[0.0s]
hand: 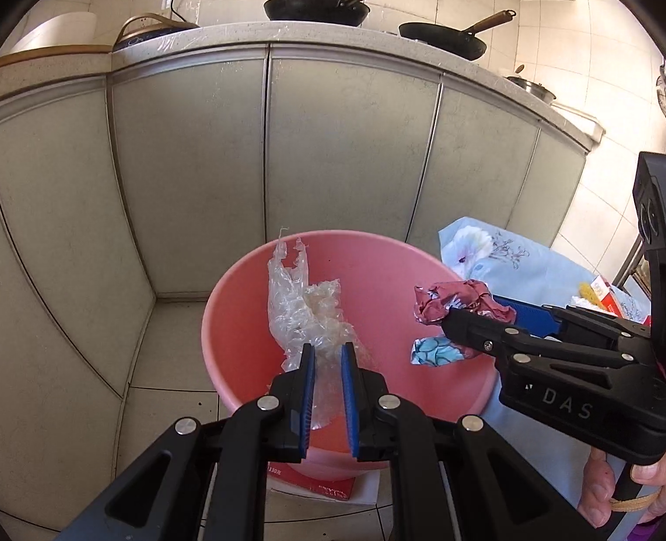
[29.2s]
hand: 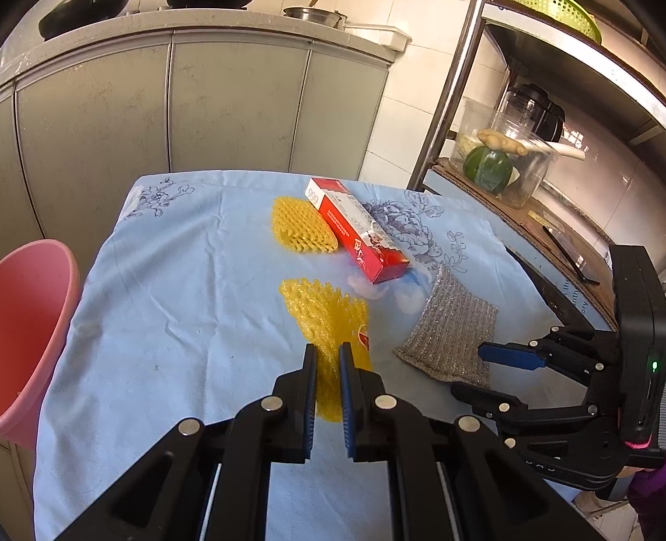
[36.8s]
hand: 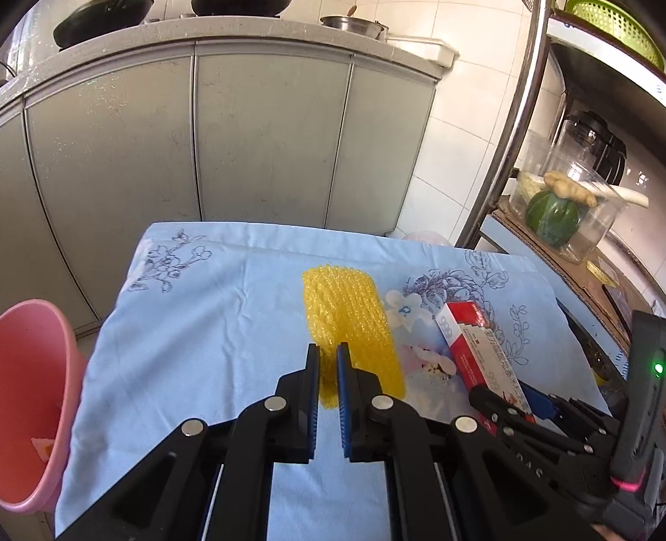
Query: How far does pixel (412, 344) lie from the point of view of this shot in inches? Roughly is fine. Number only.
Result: 8
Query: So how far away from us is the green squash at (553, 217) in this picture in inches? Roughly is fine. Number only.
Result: 12
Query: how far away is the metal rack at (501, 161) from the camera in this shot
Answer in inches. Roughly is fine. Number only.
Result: 14
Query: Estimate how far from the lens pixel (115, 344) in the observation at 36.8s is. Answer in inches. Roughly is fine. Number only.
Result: 6
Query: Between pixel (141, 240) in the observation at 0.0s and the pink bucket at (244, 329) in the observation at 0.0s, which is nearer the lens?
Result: pink bucket at (244, 329) in the observation at 0.0s
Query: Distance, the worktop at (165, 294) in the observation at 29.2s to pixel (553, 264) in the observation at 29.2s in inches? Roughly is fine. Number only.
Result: 21
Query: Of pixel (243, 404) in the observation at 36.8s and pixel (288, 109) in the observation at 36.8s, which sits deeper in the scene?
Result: pixel (288, 109) in the observation at 36.8s
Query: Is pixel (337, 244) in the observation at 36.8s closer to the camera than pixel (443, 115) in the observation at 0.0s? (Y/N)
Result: Y.
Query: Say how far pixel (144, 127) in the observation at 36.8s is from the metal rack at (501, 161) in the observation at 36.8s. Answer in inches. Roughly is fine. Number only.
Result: 26
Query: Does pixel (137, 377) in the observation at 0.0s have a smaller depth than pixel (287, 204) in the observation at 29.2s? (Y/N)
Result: N.
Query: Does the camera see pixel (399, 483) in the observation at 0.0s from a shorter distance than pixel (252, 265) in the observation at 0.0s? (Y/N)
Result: Y.
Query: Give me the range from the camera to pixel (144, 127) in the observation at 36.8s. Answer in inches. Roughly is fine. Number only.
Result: 16
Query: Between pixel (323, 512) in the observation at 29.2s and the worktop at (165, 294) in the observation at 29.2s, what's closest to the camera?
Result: pixel (323, 512) in the observation at 29.2s
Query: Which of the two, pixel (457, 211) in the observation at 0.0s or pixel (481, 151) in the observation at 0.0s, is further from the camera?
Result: pixel (457, 211) in the observation at 0.0s
